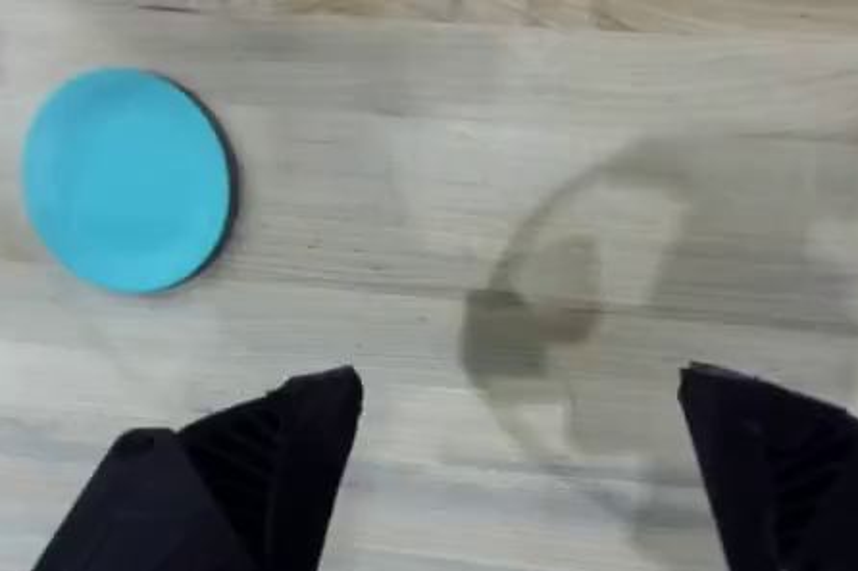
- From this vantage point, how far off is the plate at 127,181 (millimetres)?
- 369 mm
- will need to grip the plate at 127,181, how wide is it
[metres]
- 0.119 m
